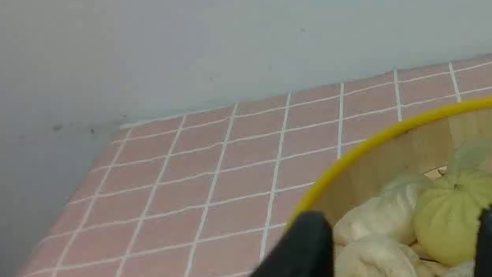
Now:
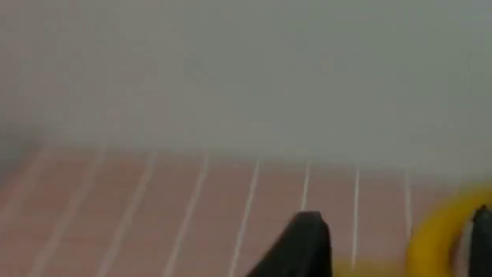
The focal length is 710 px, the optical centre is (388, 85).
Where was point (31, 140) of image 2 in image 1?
[115, 133]
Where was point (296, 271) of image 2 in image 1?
on the gripper
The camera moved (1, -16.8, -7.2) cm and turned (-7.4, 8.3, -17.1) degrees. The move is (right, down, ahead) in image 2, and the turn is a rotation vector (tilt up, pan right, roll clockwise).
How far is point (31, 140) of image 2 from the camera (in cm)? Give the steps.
In image 1: (115, 133)
Lens distortion: small
With the camera's turn undone = (115, 133) rotated by (7.4, -8.3, 17.1) degrees = (0, -63)
Disparity in y = -63 - 140 = -203 px
Pixels from centre = -63 - 85 = -148 px
Depth = (focal length * move down - pixels from centre * move ahead) / disparity = (710 * (-16.8) - (-148) * (-7.2)) / (-203) = (-11928 - 1065.6) / (-203) = -12993.6 / (-203) = 64.0 cm
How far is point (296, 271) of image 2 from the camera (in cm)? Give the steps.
In image 1: it moves with the camera, so can't triangulate
Depth ≈ 9.2 cm
